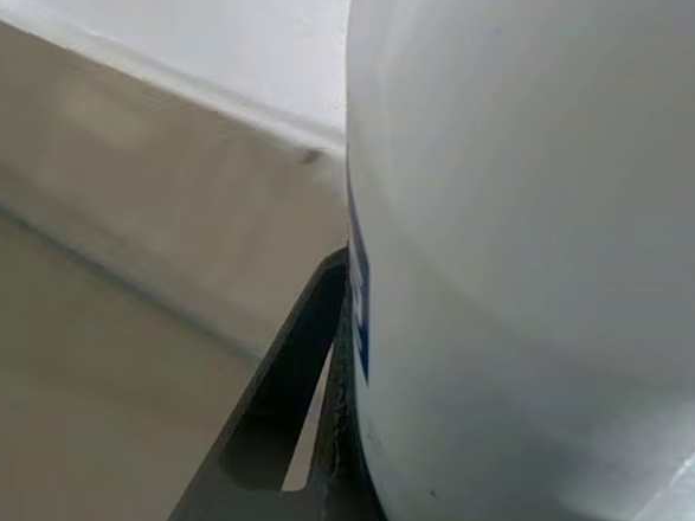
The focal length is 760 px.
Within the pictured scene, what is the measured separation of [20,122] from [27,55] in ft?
0.088

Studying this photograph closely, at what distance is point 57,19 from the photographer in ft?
0.891

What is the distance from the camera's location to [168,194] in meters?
0.304

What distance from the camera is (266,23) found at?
0.263 metres

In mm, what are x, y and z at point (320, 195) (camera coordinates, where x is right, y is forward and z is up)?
(-9, 295, 24)

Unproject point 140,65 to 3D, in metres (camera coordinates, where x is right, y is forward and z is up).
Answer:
(-0.069, 0.275, 0.066)

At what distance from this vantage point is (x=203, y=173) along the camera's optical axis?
0.296 metres

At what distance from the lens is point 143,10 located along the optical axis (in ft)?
0.868

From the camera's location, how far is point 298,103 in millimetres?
273

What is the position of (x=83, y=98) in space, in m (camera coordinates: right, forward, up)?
(-0.091, 0.286, 0.056)

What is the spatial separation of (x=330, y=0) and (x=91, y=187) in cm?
11.8

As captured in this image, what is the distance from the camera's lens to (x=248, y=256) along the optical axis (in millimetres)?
318

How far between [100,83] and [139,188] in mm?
42

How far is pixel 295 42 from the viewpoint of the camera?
0.263 m

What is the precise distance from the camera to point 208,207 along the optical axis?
0.999 ft
